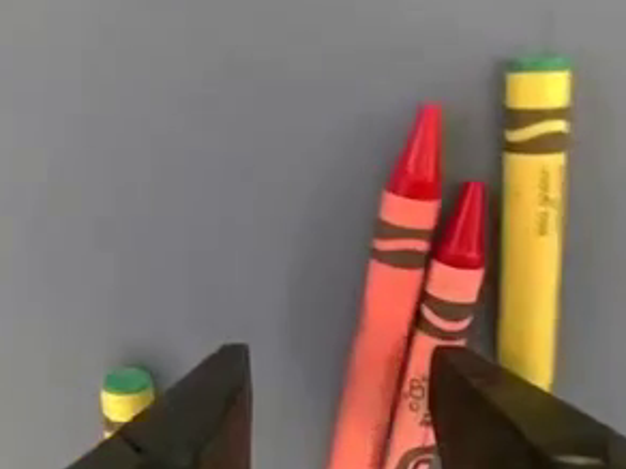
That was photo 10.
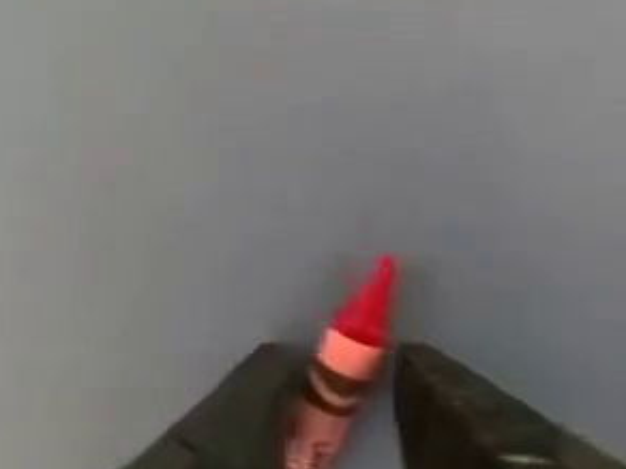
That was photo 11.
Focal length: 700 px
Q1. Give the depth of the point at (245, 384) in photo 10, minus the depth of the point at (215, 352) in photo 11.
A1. -2.2 centimeters

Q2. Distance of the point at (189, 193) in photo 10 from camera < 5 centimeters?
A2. Nope

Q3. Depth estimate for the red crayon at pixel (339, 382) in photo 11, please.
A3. About 10.1 centimeters

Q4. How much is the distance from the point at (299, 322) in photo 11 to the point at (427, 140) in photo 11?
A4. About 3.4 centimeters

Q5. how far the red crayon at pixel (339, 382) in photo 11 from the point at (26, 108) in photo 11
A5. About 6.5 centimeters

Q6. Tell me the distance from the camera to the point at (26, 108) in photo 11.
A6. About 10.9 centimeters

